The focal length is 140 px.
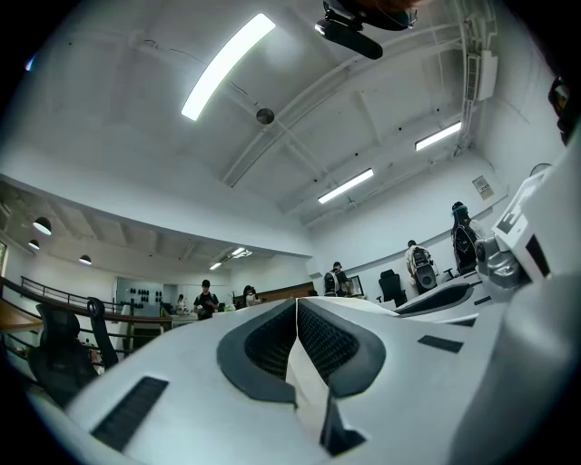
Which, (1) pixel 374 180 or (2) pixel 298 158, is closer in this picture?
(2) pixel 298 158

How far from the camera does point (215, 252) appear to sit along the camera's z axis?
503.5cm

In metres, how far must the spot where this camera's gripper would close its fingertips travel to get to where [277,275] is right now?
5.318

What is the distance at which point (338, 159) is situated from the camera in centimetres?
257.4

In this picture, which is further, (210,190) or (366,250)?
(366,250)

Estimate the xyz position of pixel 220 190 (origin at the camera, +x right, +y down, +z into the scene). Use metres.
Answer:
(-1.385, -0.790, 2.333)

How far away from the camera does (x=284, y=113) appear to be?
1658 mm

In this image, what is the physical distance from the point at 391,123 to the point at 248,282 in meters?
6.985

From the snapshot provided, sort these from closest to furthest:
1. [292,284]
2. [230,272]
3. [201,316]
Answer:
[201,316], [292,284], [230,272]

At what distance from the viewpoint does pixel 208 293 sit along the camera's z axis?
2405 mm

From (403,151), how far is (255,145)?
3100 millimetres

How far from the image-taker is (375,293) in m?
2.993

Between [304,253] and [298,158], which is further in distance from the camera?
[304,253]

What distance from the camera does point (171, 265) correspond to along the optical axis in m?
4.109

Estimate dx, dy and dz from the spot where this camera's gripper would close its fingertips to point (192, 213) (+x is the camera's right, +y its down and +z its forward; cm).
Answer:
(-153.6, -33.3, 168.3)

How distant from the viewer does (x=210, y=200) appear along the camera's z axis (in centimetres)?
210.4

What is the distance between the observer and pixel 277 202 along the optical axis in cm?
354.3

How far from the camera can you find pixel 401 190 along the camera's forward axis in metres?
2.920

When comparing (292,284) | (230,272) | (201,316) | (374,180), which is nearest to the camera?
(201,316)

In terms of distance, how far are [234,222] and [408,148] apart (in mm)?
3945

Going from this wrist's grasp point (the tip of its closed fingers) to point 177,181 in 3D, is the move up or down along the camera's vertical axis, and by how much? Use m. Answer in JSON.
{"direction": "up", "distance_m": 0.862}

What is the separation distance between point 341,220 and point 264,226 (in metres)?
2.221

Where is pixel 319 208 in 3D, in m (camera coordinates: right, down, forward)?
(0.735, -0.702, 3.950)

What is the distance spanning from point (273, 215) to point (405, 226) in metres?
3.242

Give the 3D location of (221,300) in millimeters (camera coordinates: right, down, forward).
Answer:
(-2747, 2592, 4572)

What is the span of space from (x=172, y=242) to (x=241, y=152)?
4271mm

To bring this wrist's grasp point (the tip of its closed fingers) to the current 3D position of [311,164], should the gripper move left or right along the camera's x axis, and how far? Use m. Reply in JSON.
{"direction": "right", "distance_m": 0.347}
